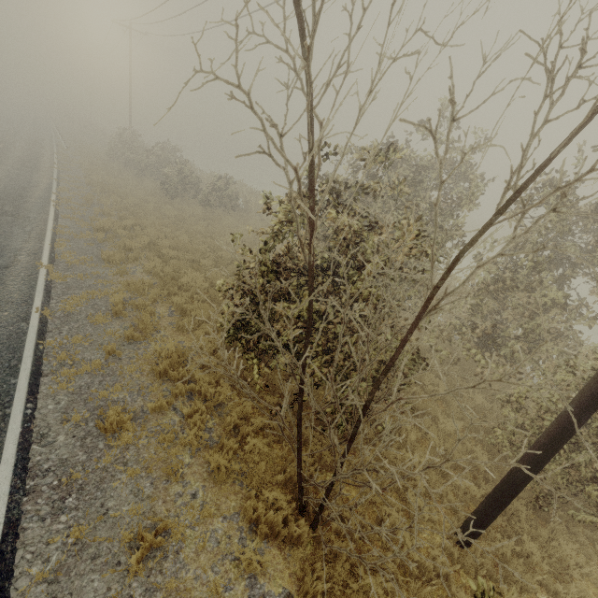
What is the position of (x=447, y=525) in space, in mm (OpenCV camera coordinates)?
(2916, 4461, 5887)

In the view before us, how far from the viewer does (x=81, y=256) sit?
11992 mm

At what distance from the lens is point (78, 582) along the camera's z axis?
400 cm

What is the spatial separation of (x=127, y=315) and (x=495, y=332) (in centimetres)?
1097

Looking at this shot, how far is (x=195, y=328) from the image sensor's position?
31.8 feet

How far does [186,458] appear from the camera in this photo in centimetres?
577

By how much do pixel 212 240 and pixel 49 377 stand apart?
9974mm

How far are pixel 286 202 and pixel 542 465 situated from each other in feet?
19.4

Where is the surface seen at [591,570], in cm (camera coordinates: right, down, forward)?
(540, 500, 551)

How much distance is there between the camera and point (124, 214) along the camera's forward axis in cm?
1642

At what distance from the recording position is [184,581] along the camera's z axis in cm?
423

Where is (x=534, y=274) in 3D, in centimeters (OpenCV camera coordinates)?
(574, -60, 727)

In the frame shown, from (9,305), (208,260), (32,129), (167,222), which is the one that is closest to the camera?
(9,305)

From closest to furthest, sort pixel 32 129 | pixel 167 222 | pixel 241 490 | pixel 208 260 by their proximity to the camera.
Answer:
1. pixel 241 490
2. pixel 208 260
3. pixel 167 222
4. pixel 32 129

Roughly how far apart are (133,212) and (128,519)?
1666 centimetres

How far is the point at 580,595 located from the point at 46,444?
9661 millimetres

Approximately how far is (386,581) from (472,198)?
8.90 meters

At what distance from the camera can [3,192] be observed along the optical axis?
15.7 metres

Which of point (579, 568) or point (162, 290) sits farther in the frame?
point (162, 290)

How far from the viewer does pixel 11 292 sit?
8.73 metres

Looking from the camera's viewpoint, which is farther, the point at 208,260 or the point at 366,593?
the point at 208,260

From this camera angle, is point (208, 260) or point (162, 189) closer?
point (208, 260)
